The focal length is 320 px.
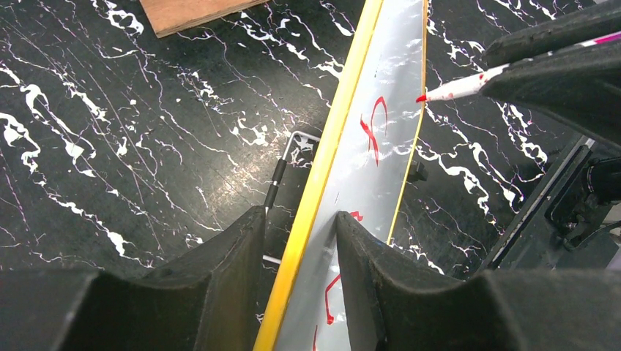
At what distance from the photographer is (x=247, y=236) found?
10.7 centimetres

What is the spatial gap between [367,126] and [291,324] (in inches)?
3.84

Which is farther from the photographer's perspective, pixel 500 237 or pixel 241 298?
pixel 500 237

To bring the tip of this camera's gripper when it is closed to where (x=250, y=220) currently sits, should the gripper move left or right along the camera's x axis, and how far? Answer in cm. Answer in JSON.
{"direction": "left", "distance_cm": 1.9}

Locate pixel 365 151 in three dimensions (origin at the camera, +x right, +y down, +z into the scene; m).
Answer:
(0.032, -0.014, 0.164)

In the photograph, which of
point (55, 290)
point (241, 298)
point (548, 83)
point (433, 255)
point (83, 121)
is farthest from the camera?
point (433, 255)

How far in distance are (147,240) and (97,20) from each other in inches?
10.12

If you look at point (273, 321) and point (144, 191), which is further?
point (144, 191)

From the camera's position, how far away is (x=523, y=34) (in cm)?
13.0

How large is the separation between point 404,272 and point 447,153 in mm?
381

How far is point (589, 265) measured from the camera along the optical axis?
0.433 m

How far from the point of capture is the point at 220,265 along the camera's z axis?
0.082m

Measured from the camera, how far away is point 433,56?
1.407 feet

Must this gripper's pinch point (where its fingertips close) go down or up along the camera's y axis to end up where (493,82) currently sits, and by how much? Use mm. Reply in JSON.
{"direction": "up", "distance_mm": 58}

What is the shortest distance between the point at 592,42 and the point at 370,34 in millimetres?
84

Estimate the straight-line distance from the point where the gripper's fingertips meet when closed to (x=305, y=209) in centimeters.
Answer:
3.6

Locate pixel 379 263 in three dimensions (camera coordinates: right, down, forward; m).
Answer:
(0.020, 0.022, 0.083)

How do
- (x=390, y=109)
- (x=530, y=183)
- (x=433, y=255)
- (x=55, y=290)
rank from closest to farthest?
1. (x=55, y=290)
2. (x=390, y=109)
3. (x=433, y=255)
4. (x=530, y=183)

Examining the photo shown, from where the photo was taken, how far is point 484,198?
417 millimetres

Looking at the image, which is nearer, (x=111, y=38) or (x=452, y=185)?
(x=111, y=38)

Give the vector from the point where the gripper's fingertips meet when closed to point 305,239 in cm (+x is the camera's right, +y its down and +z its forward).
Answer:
(0.2, 0.4, -3.8)

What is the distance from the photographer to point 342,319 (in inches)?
7.25

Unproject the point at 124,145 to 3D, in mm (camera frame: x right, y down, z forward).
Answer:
(-198, -37, 346)

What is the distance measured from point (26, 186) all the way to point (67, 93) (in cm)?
10.6

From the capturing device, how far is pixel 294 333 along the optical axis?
0.405 feet

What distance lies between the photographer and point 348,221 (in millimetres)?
123

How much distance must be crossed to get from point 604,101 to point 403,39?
0.098 m
